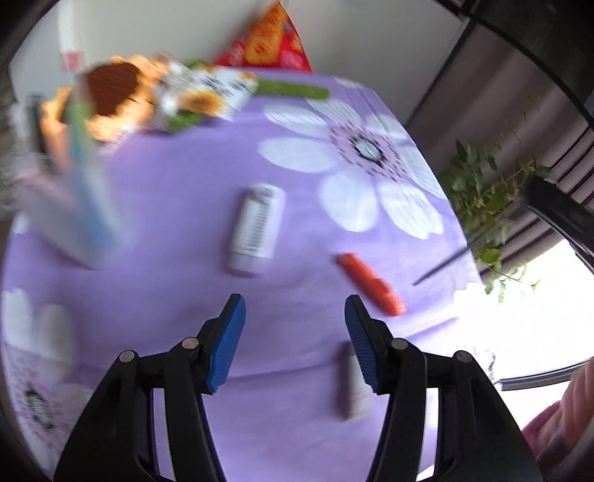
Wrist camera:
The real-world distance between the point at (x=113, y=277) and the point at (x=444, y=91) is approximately 964 millimetres.
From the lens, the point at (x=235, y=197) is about 188 millimetres away.
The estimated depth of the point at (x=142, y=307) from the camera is 130 millimetres.
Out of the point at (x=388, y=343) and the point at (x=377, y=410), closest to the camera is the point at (x=388, y=343).
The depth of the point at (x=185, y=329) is 132 millimetres.
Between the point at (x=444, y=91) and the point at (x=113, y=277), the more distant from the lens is the point at (x=444, y=91).
